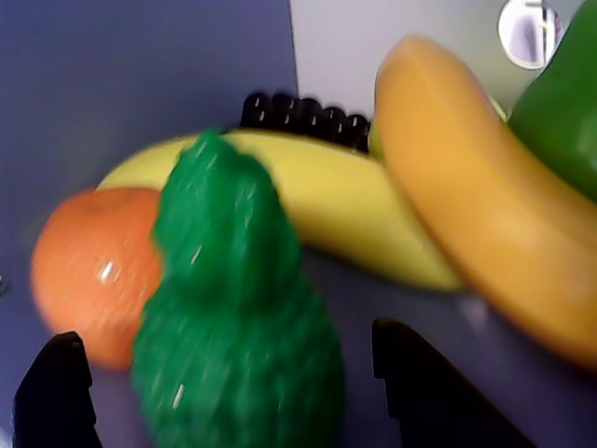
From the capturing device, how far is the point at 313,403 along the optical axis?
0.11m

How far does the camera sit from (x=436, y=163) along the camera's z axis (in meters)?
0.16

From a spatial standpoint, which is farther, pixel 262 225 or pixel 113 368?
pixel 113 368

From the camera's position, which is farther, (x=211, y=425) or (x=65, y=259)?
(x=65, y=259)

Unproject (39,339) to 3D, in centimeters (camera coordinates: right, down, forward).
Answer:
(-10.0, 4.2, 21.1)

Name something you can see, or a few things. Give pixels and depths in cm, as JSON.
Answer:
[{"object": "orange", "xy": [88, 266], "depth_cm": 15.4}, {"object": "green pineapple", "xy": [238, 316], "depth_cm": 10.5}]

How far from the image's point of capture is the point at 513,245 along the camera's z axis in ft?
0.46

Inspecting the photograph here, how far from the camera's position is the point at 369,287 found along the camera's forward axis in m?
0.20

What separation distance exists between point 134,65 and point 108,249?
155mm

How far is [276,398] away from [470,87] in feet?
0.36

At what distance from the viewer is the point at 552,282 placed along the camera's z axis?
13.4 cm

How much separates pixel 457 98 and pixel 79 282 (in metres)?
0.11

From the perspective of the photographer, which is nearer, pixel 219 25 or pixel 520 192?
pixel 520 192

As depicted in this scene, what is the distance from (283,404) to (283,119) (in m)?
0.21

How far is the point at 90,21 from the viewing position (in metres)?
0.27

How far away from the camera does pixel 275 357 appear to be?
0.10 m

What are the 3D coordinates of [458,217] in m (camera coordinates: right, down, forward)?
(0.034, -0.001, 0.151)

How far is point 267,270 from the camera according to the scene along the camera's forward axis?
0.332 feet
